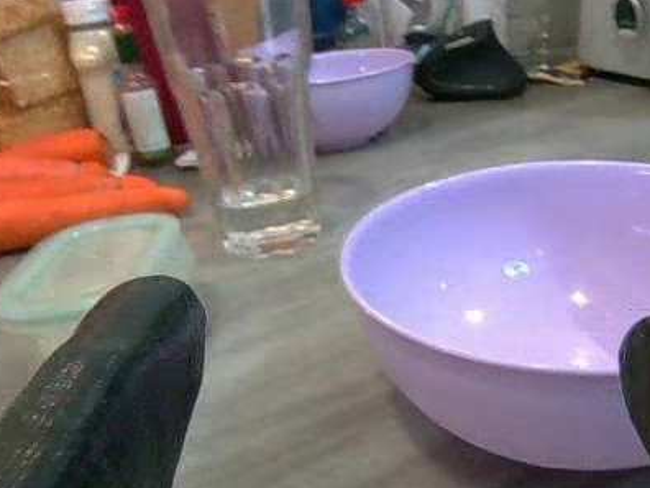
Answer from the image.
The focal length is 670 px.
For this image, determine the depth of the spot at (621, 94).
Approximately 582 mm

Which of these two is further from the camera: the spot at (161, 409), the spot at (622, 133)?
The spot at (622, 133)

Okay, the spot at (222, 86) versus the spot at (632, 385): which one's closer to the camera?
The spot at (632, 385)

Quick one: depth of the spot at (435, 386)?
Approximately 168 mm

